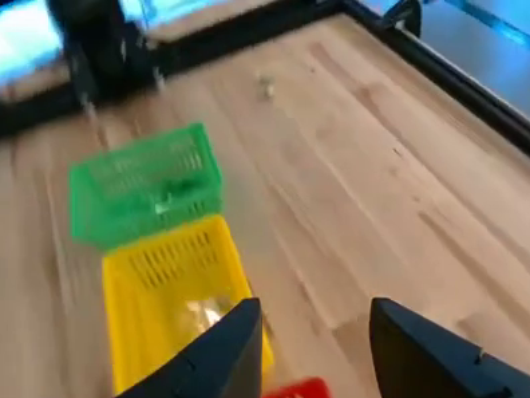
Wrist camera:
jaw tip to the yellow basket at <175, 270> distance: 32 centimeters
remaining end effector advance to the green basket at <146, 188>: 39 centimeters
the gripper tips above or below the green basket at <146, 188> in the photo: below
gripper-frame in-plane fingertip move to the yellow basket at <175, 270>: left by 11 centimeters, down by 11 centimeters
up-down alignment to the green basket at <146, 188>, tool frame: down by 6 centimeters
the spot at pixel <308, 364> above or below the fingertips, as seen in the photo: below
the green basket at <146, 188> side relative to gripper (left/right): left
